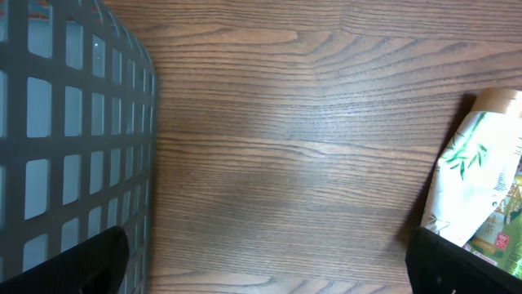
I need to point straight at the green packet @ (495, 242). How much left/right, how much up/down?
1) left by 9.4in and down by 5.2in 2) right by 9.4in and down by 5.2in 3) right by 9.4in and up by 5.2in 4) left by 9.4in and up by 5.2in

2) right by 9.4in and down by 5.2in

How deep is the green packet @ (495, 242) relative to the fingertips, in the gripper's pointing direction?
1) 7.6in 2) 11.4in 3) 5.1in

3) 5.1in

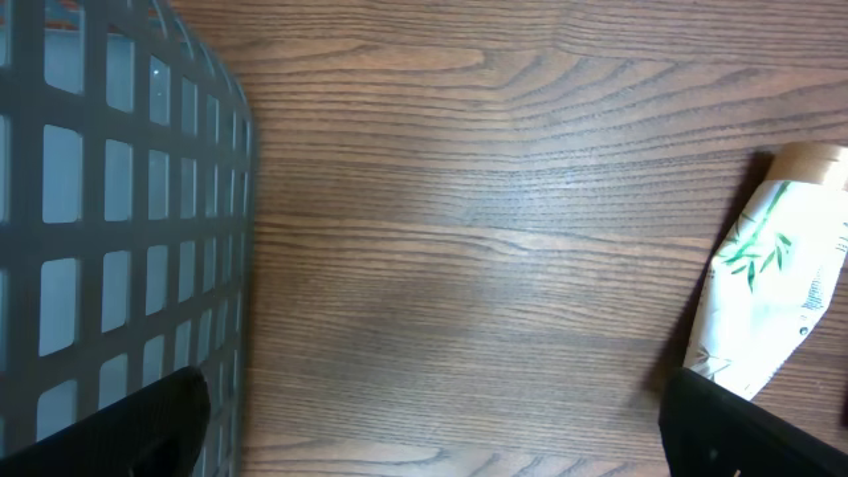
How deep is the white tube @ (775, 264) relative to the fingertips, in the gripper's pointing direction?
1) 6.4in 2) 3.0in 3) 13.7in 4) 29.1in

1) 6.4in

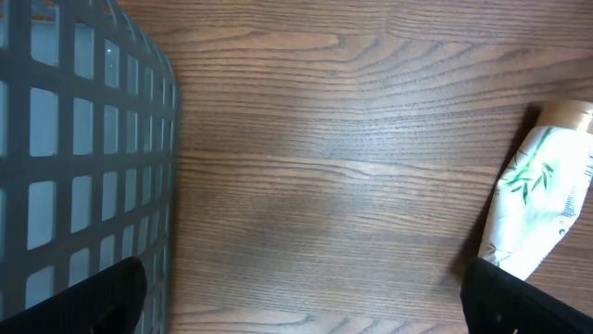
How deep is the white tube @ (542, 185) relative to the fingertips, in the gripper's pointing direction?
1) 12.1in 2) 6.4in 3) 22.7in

2) 6.4in

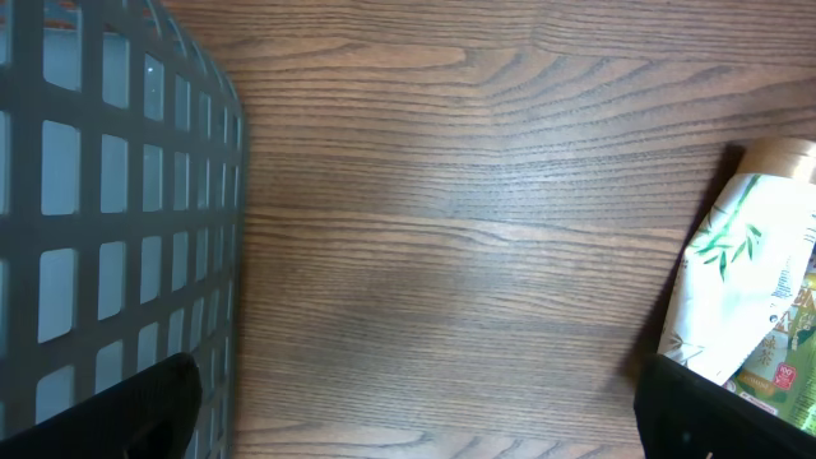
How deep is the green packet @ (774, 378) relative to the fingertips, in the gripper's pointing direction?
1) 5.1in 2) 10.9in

1) 5.1in

